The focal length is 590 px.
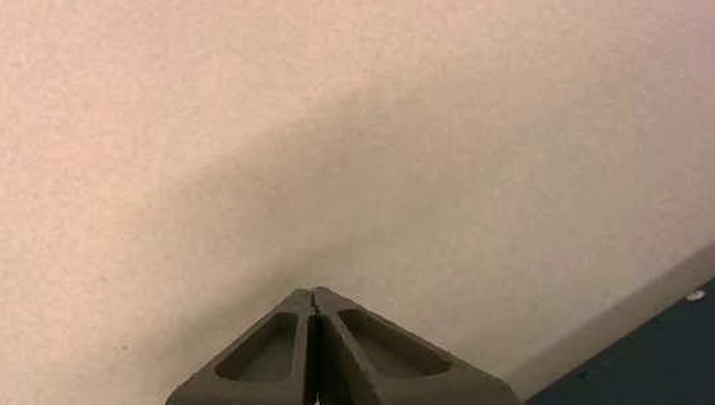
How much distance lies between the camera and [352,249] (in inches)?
8.99

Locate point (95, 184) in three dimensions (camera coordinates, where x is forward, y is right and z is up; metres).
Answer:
(0.218, -0.103, 0.007)

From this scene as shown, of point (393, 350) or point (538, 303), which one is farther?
point (538, 303)

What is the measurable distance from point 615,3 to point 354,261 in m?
0.151

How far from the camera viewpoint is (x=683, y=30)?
0.847ft

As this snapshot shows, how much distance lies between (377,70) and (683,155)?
12.5cm

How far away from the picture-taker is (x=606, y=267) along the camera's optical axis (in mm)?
240

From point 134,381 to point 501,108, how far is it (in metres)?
0.178

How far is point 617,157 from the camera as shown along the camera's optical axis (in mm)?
247

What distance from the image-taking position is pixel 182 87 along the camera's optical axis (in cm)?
22.8

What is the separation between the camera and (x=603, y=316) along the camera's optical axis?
23.7 centimetres

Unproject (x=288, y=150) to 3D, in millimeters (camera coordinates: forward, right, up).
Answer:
(230, -28, 21)

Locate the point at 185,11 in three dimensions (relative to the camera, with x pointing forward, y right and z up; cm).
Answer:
(23.2, -7.0, 7.8)

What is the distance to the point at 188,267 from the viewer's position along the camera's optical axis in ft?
0.717

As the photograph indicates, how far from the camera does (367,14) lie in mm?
242

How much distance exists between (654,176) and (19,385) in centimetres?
26.0

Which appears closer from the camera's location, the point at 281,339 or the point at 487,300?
the point at 281,339

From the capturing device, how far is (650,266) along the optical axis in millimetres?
242

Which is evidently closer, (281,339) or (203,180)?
(281,339)

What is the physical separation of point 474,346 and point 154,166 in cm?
14.1

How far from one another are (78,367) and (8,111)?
0.347 ft
